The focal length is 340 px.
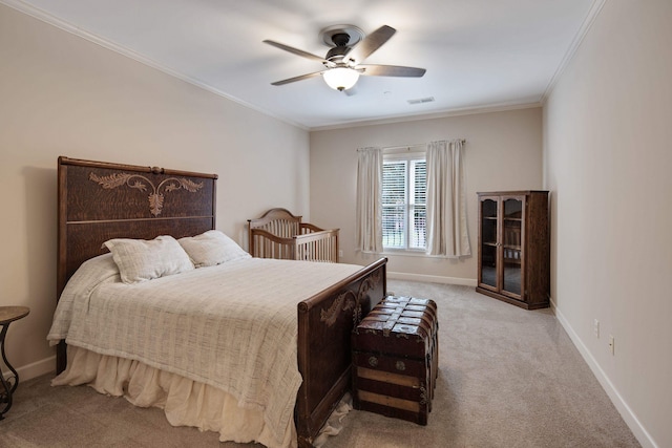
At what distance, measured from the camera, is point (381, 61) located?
11.0ft

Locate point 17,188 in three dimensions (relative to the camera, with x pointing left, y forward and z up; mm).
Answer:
(2208, 2369, 247)

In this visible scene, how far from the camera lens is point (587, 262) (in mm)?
2672

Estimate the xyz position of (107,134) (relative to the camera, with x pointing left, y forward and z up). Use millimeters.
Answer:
(1955, 2928, 764)

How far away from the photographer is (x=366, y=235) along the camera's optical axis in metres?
5.76

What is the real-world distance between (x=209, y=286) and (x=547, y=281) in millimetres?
3854

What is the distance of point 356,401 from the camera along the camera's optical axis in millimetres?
2047

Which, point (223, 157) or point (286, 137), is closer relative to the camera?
point (223, 157)

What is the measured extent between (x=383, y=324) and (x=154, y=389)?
4.75 ft

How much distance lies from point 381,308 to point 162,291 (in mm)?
1449

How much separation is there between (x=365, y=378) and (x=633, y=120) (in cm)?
209

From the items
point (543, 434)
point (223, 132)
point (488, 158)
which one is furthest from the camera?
point (488, 158)

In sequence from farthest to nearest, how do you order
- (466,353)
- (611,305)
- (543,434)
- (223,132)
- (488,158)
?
(488,158)
(223,132)
(466,353)
(611,305)
(543,434)

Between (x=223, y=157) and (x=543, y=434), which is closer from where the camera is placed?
(x=543, y=434)

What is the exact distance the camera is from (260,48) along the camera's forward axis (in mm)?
3047

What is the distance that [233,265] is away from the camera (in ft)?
10.4

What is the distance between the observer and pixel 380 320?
2123 mm

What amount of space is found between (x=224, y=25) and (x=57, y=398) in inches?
112

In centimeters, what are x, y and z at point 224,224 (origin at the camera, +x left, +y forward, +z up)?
(138, 423, 0)

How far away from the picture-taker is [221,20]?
2.59 meters

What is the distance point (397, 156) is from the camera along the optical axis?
559cm

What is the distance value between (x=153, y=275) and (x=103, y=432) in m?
1.02

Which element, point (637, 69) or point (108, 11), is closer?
point (637, 69)
